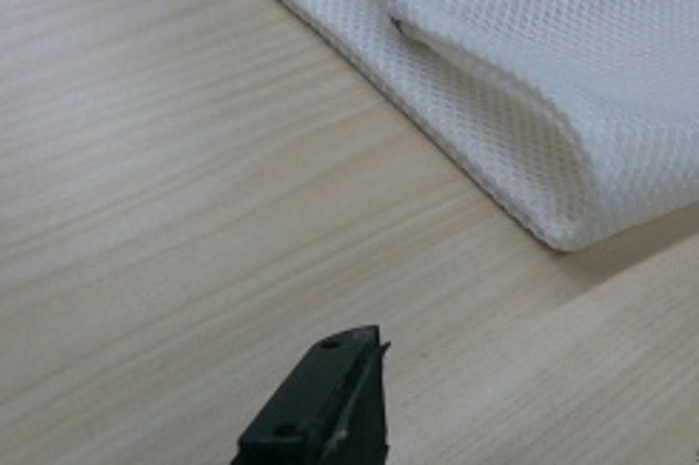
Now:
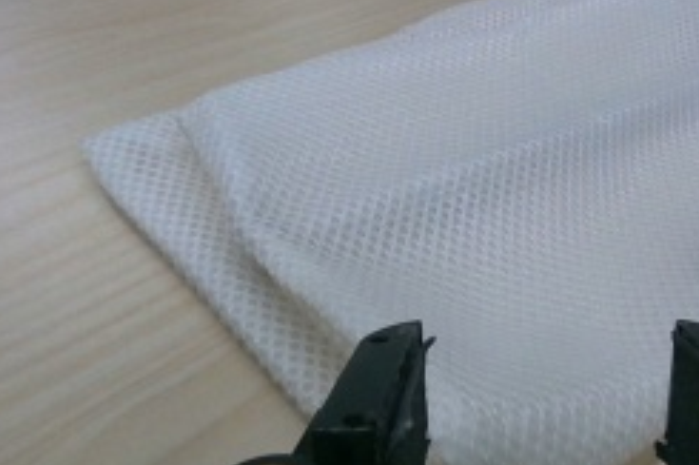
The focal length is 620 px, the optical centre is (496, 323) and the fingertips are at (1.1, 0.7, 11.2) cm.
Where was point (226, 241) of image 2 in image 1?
[377, 14]
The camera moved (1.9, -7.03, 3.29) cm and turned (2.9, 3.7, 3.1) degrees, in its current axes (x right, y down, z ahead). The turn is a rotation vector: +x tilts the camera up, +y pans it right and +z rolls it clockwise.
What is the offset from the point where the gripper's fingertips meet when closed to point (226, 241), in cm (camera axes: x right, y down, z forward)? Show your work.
Same point in image 1: (377, 14)
Lens distortion: small
With the camera's turn undone = (377, 14) rotated by (-2.9, -3.7, -3.1) degrees = (323, 56)
Parallax in y = 56 − 241 = -185 px
Pixels from centre = 56 − 323 = -267 px
Depth = (focal length × move down − pixels from centre × move ahead) ÷ parallax = (620 × (-7.03) − (-267) × 3.29) ÷ (-185) = (-4358.6 − (-878.43)) ÷ (-185) = -3480.17 ÷ (-185) = 18.8 cm
Right of the camera = (x − centre x) × depth ÷ focal length = (226 − 496) × 18.8 ÷ 620 = -8.2 cm
Down from the camera = (y − centre y) × depth ÷ focal length = (241 − 323) × 18.8 ÷ 620 = -2.5 cm
From the fingertips = (right, down, depth) − fingertips = (-8.2, -2.5, 18.8) − (1.1, 0.7, 11.2) = (-9.3, -3.2, 7.6) cm
Would closing now pinch that exact spot? no
